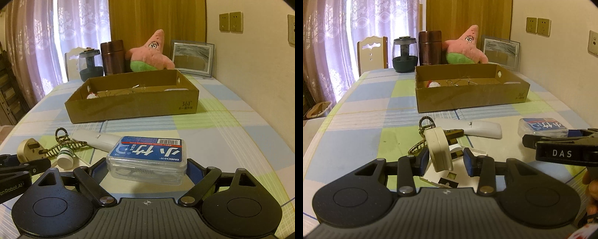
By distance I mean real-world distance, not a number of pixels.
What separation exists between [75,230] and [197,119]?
1.078 ft

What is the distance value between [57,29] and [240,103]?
1.828 m

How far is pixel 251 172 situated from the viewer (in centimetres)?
18.3

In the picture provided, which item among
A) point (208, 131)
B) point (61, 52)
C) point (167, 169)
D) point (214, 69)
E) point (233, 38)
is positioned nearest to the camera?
point (167, 169)

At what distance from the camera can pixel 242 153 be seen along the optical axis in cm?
22.2

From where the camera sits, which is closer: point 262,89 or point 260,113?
point 262,89

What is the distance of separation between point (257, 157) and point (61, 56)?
6.034ft

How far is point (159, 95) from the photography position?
1.002ft

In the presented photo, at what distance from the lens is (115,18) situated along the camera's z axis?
0.509m

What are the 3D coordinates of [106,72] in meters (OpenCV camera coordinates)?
(-0.190, -0.260, 0.594)

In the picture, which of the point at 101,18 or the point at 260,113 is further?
the point at 101,18

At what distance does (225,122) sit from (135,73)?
1.128ft

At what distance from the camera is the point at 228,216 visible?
0.135ft

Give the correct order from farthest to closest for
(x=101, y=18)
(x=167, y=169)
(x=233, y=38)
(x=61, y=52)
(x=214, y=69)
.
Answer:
(x=61, y=52) > (x=101, y=18) > (x=214, y=69) > (x=233, y=38) > (x=167, y=169)

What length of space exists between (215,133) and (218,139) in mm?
19

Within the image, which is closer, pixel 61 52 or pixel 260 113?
pixel 260 113

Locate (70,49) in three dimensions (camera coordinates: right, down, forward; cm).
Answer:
(-88.1, -90.2, 121.7)

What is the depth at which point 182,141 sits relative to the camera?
136 millimetres

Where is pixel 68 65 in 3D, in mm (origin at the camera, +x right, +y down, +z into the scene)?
(-840, -661, 1187)

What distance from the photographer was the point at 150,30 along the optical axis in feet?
1.833

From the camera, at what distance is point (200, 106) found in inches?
14.64

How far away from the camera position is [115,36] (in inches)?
22.32

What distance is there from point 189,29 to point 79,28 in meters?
1.244
